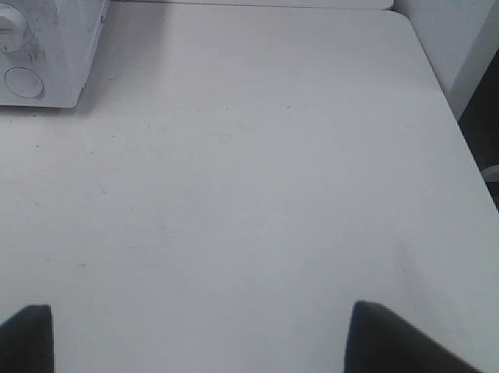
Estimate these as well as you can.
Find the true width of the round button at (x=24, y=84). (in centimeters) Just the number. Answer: 3.5
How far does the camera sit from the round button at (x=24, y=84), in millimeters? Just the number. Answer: 495
